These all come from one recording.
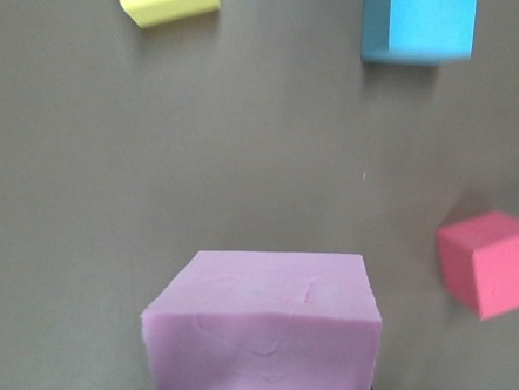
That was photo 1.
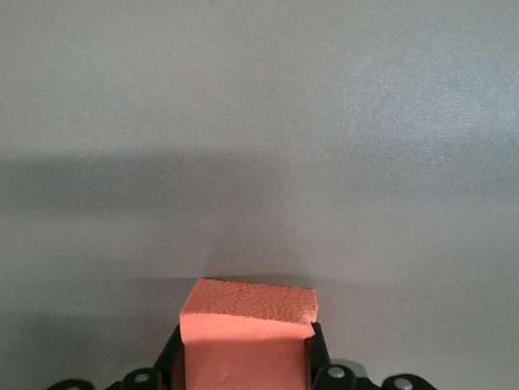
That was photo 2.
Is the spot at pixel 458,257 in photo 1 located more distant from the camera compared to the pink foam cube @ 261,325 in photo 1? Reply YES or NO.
YES
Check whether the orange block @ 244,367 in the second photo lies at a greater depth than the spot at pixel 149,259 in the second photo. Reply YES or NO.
NO
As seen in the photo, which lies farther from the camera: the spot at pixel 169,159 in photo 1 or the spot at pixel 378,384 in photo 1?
I think the spot at pixel 378,384 in photo 1.
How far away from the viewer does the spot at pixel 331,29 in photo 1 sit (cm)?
That's 35.0 centimeters.
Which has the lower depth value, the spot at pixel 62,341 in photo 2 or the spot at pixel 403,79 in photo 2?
Closer: the spot at pixel 403,79 in photo 2
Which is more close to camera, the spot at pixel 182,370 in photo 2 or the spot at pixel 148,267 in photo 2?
The spot at pixel 182,370 in photo 2 is nearer.
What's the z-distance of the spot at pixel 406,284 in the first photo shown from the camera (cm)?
It's 39.4 centimeters away.
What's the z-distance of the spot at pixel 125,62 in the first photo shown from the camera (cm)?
The spot at pixel 125,62 in the first photo shown sits about 34.1 centimeters away.
